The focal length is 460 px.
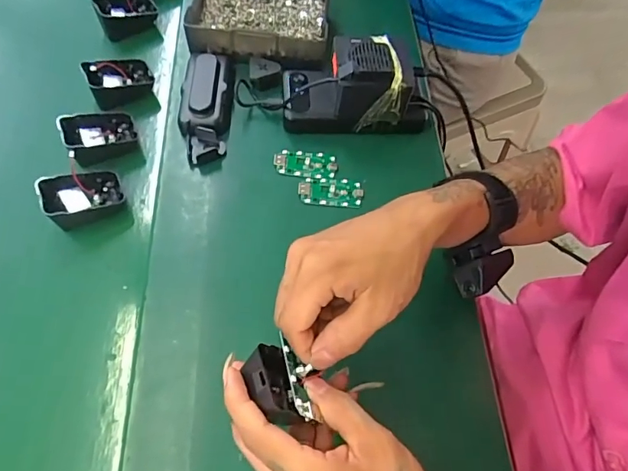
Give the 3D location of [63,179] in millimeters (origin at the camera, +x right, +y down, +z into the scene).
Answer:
(-235, -53, 434)

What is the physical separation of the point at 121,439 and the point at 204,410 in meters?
0.067

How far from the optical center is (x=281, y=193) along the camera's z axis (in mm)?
467

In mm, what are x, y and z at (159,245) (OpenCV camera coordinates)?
(-143, 9, 429)

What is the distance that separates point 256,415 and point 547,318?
1.233ft

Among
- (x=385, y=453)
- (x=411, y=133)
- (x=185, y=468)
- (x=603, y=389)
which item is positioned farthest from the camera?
(x=411, y=133)

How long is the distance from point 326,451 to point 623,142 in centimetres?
31.5

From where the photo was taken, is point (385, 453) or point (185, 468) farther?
point (185, 468)

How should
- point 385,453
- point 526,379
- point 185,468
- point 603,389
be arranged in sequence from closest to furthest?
point 385,453, point 185,468, point 603,389, point 526,379

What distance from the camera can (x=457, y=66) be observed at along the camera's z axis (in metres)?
0.737

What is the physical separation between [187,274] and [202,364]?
3.32 inches

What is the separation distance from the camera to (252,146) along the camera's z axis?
1.626 ft

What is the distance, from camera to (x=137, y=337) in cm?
39.1

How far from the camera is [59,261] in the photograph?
18.78 inches

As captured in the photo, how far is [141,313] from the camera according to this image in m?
0.399

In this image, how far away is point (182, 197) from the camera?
17.84 inches

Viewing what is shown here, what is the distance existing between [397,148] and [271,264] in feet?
0.655

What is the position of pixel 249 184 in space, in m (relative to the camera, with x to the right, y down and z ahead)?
(-0.065, -0.052, 0.469)

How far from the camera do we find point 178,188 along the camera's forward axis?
17.99 inches

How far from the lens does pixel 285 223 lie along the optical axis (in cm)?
45.3

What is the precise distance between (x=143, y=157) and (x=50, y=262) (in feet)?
0.471

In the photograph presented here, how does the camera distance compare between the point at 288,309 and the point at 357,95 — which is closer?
the point at 288,309
